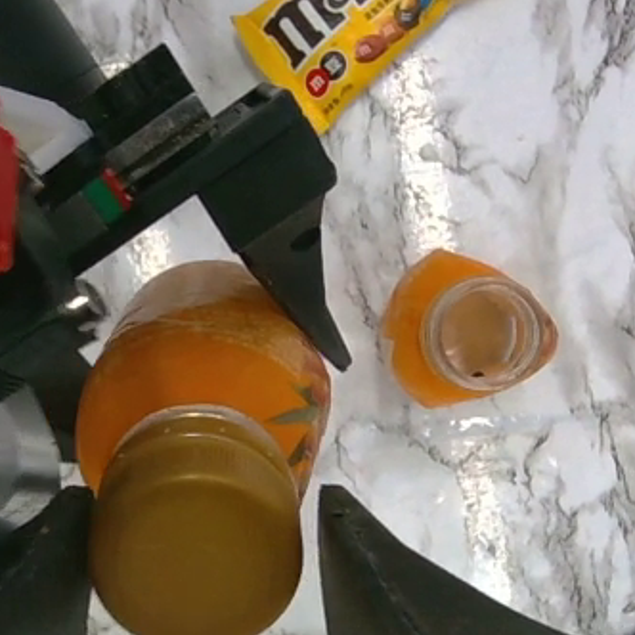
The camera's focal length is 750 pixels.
How far is the fingertip position from the cap located at column 196, row 528? -> around 0.8 inches
